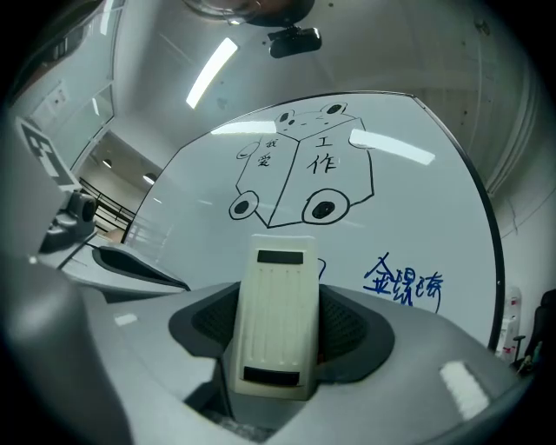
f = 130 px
[request] In terms of distance to the camera, which is greater: the surface at [377, 205] or the surface at [301, 134]?
[reply] surface at [301, 134]
[request] Estimate the camera's range to the surface at [287, 266]. (in metres)
[reply] 0.083
[request] Taking depth into account, what's the distance between the surface at [301, 134] and the surface at [195, 129] (metres)?
[reply] 2.675
[request] please estimate depth for the surface at [393, 188]
(in metres)
[reply] 0.117
[request] Work out how far the surface at [208, 132] is from the camera's viewpoint. (in metres)
[reply] 0.563
[request] Farther one, the surface at [195, 129] or the surface at [255, 245]?
[reply] surface at [195, 129]
[request] How far apart are the surface at [377, 205] and the surface at [255, 245] in real space, point to point (metres)?
[reply] 0.126
